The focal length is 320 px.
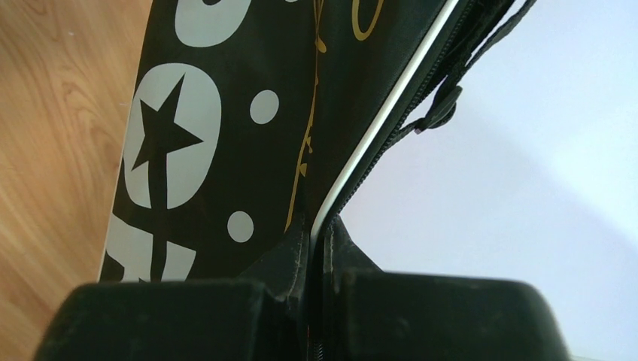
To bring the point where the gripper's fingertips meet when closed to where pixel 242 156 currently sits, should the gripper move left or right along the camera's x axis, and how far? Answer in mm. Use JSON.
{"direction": "left", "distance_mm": 33}

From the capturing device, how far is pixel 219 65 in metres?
0.181

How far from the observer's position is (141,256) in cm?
19.8

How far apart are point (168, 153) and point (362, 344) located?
0.606ft

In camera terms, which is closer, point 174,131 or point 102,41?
point 174,131

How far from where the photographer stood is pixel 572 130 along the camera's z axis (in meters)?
0.475

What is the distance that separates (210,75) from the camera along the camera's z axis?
182mm

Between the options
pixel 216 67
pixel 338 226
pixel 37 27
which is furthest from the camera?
pixel 37 27

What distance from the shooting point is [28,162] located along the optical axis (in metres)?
0.231

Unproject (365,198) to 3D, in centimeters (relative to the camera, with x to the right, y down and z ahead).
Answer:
(10.3, 4.2, 67.2)

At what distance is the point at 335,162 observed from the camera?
11.7 centimetres

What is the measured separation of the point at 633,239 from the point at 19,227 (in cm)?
80.0

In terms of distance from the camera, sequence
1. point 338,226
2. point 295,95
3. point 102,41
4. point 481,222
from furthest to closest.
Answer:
point 481,222
point 102,41
point 295,95
point 338,226

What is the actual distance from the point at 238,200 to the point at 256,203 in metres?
0.011

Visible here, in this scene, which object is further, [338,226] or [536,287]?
[536,287]

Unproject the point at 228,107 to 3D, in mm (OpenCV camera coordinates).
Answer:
(-48, -39, 176)

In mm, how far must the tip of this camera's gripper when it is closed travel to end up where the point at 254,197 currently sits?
32

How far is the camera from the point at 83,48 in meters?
0.262

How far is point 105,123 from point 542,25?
1.729 feet

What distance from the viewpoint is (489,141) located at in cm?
52.4

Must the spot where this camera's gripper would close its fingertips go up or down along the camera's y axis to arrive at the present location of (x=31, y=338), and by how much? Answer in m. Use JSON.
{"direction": "down", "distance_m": 0.101}

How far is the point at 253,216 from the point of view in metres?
0.167

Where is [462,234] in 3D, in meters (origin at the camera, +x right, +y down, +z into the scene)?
(0.293, 0.111, 0.643)

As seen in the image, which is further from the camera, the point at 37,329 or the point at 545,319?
the point at 37,329

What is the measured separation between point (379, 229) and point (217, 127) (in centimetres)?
57.8

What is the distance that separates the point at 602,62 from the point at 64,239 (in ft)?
2.084

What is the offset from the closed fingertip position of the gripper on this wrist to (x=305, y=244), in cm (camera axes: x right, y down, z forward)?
(0.3, 0.3, -4.9)
